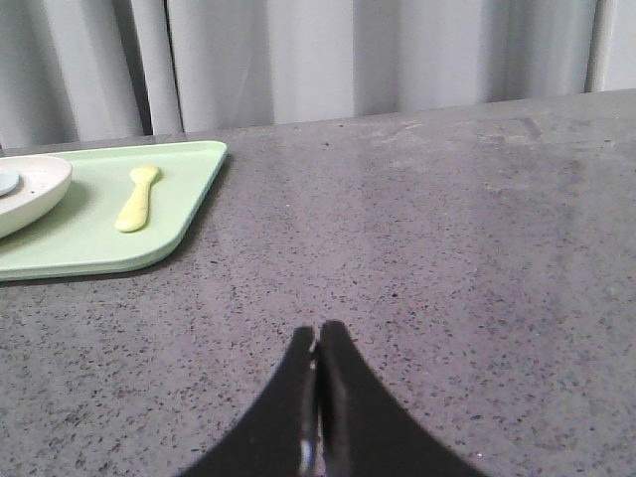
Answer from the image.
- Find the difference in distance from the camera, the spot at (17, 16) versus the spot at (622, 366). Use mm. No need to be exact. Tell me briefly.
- Close to 404 mm.
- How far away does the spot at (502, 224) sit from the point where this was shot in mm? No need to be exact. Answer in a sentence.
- That's 337 mm.
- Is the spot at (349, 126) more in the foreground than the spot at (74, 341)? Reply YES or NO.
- NO
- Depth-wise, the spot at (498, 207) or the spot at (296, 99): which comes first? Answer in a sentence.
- That's the spot at (498, 207).
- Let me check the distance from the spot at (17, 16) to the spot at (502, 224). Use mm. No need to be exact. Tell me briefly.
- Close to 629 mm.
